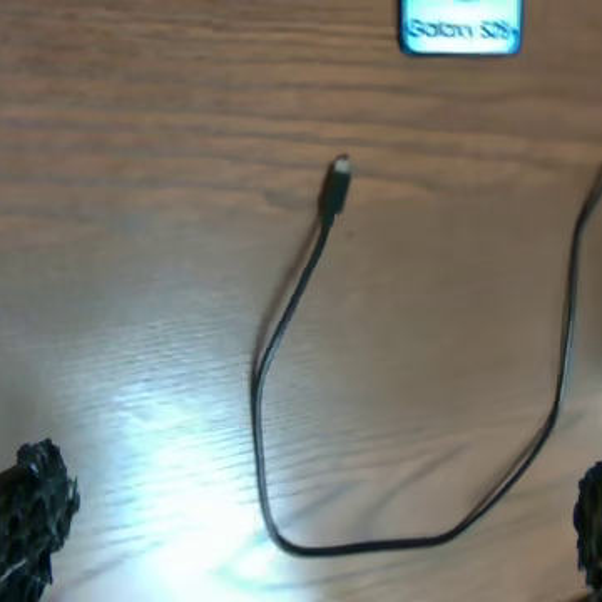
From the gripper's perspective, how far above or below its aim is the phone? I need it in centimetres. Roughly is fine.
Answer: 8 up
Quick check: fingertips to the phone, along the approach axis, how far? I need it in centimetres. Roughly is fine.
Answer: 25
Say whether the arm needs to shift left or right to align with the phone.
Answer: right
